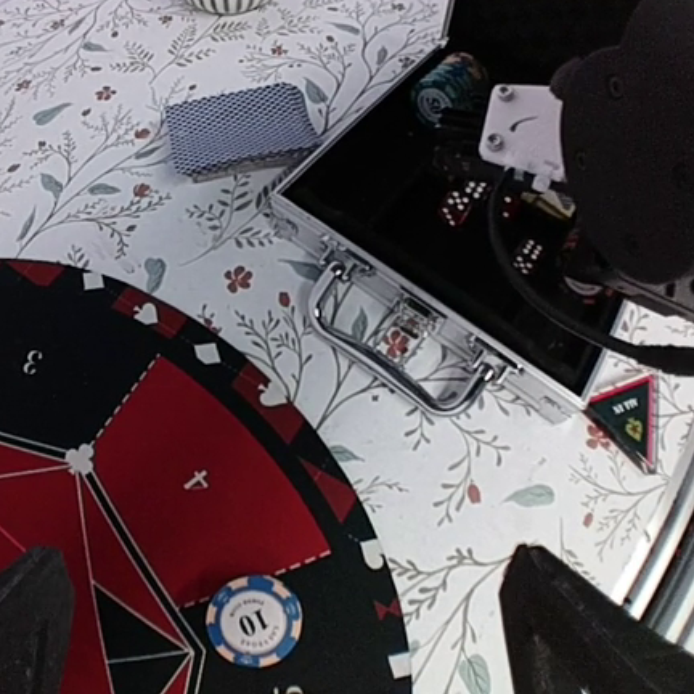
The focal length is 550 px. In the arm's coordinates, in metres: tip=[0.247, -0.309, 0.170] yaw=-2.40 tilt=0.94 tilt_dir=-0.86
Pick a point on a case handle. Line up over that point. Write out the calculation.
Case handle: at (455, 404)
Spot straight below the gripper: (275, 580)
Gap right in the image ≈ 0.093 m
Gap up in the image ≈ 0.085 m
Image right, in the arm's axes = (cos(yaw), sin(yaw)) = (cos(-2.40), sin(-2.40)) = (-0.737, -0.675)
Image up, in the arm's axes = (-sin(yaw), cos(yaw)) = (0.675, -0.737)
Move = gap right × image right + gap up × image up = 0.093 × (-0.737, -0.675) + 0.085 × (0.675, -0.737) = (-0.011, -0.125) m
New position = tip + move = (0.247, -0.309) + (-0.011, -0.125) = (0.236, -0.434) m
Distance to move = √((-0.011)² + (-0.125)²) = 0.125 m
Lined up to begin with (within 0.02 m)? 0.125 ≥ 0.02, so no
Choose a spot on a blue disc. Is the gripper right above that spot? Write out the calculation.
Blue disc: at (254, 616)
Spot straight below the gripper: (275, 580)
Gap right in the image ≈ -0.009 m
Gap up in the image ≈ -0.015 m
Image right, in the arm's axes = (cos(yaw), sin(yaw)) = (cos(-2.40), sin(-2.40)) = (-0.737, -0.675)
Image up, in the arm's axes = (-sin(yaw), cos(yaw)) = (0.675, -0.737)
Move = gap right × image right + gap up × image up = -0.009 × (-0.737, -0.675) + (-0.015) × (0.675, -0.737) = (-0.003, 0.017) m
New position = tip + move = (0.247, -0.309) + (-0.003, 0.017) = (0.244, -0.292) m
Distance to move = √((-0.003)² + 0.017²) = 0.017 m
Lined up (within 0.02 m)? 0.017 < 0.02, so yes
